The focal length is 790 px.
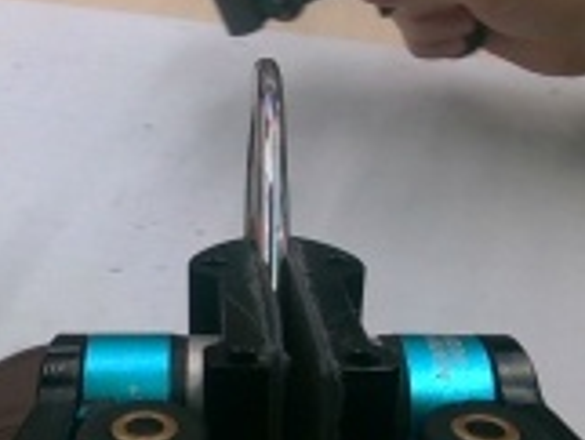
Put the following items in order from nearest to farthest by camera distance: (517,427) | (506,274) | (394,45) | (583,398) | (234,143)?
(517,427)
(583,398)
(506,274)
(234,143)
(394,45)

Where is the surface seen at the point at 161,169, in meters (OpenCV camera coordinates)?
(-0.064, -0.024, 0.382)

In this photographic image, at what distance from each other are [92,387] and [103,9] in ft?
1.513

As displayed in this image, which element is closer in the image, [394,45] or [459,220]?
[459,220]

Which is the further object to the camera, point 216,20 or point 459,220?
point 216,20

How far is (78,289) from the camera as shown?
1.036 ft

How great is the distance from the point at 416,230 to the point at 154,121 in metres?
0.148

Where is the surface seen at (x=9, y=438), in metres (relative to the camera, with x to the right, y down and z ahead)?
(-0.086, 0.066, 0.228)

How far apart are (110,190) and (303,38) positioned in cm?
18.2

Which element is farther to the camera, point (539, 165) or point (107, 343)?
point (539, 165)

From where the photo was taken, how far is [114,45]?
0.472 m

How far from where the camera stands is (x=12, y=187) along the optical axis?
364mm

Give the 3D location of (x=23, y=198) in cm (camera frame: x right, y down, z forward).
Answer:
(-12.5, -1.0, 35.8)

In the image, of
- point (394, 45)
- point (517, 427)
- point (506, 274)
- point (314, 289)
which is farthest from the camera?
point (394, 45)

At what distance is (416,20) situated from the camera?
375 mm

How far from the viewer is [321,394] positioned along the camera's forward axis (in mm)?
83

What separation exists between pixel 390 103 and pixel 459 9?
0.083 metres

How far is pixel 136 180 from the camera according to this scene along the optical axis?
0.374 m

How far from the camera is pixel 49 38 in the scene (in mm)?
476

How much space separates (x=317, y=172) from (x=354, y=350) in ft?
1.004

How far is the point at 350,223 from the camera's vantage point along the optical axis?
36.1 cm

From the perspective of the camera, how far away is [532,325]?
1.052 ft

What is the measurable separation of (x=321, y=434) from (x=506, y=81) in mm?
411
